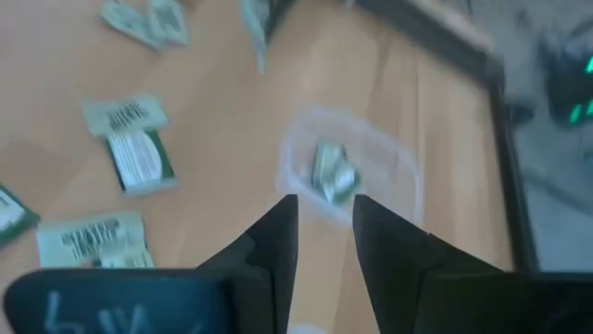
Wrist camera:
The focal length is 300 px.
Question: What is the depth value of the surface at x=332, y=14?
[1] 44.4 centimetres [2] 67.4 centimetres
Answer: [1] 44.4 centimetres

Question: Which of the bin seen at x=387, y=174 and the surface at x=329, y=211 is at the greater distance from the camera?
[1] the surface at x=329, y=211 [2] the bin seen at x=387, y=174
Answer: [2] the bin seen at x=387, y=174

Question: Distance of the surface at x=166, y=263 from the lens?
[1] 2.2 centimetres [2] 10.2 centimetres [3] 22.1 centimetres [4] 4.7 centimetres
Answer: [3] 22.1 centimetres

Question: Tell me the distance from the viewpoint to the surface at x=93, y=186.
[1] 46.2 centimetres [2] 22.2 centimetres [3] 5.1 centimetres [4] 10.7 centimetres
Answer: [2] 22.2 centimetres

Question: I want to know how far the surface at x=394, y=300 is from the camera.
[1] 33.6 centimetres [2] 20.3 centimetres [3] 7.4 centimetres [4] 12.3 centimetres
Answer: [3] 7.4 centimetres

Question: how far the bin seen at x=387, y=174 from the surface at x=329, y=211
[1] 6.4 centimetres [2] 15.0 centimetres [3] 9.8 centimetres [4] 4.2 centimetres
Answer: [3] 9.8 centimetres

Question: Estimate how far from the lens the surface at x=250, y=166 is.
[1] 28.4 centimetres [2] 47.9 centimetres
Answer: [1] 28.4 centimetres

